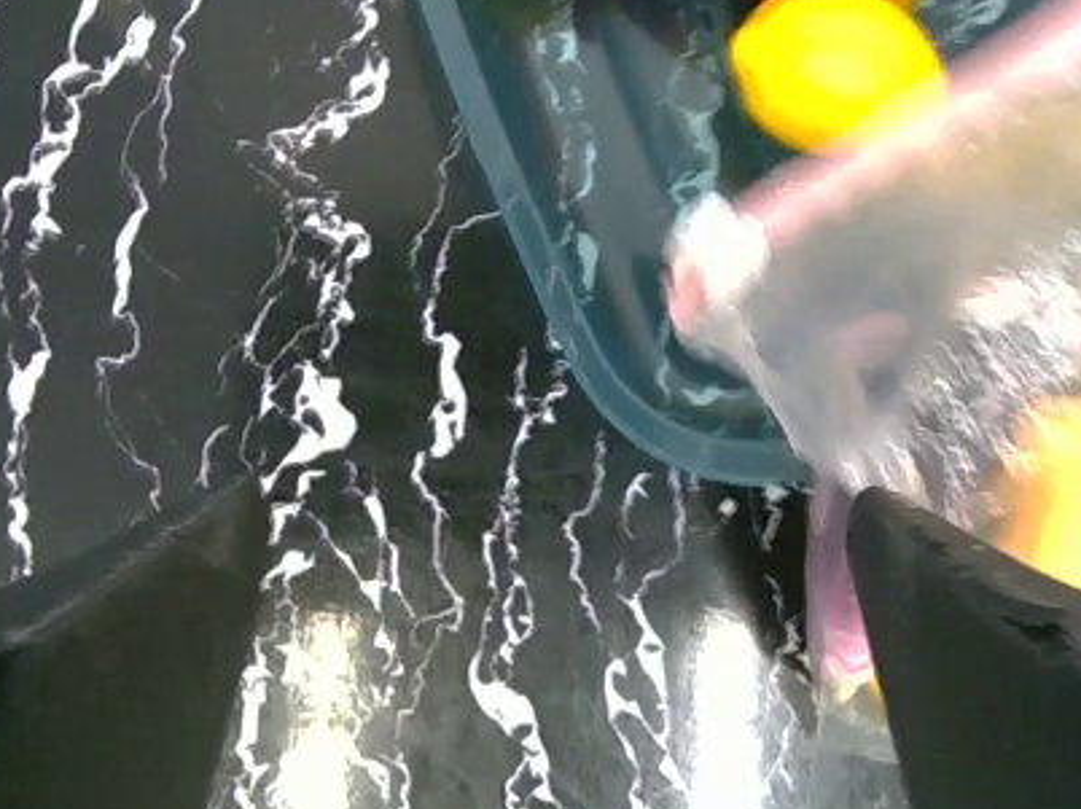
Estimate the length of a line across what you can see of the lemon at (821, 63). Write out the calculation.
True size: about 7.4 cm
Opposite edges: (742, 102), (912, 20)
Size in the image = sqrt((912 - 742)^2 + (102 - 20)^2) = 189 px
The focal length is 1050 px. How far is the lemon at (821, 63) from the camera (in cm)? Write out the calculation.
Depth = focal length * true size / size in the image = 1050 * 7.4 / 189 = 41.1 cm
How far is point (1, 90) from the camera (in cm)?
46.1
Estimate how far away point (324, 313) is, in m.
0.448
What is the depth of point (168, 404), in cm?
43.8
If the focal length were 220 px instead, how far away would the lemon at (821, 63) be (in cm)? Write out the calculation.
Depth = focal length * true size / size in the image = 220 * 7.4 / 189 = 8.6 cm
